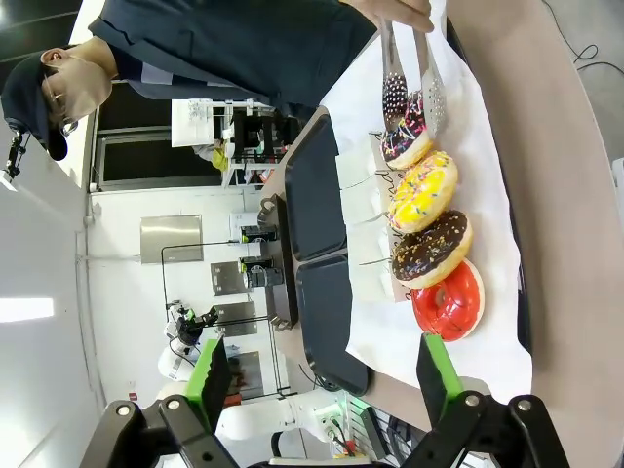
(1) Say which is nearer to the lens: pixel (492, 435) or pixel (434, 320).
Solution: Pixel (492, 435).
(2) I'd like to know which is nearer the camera: pixel (58, 280) or pixel (111, 107).
Solution: Pixel (58, 280).
(3) Looking at this photo, is pixel (536, 182) farther from the camera than pixel (182, 162)? Return a boolean.
Solution: False
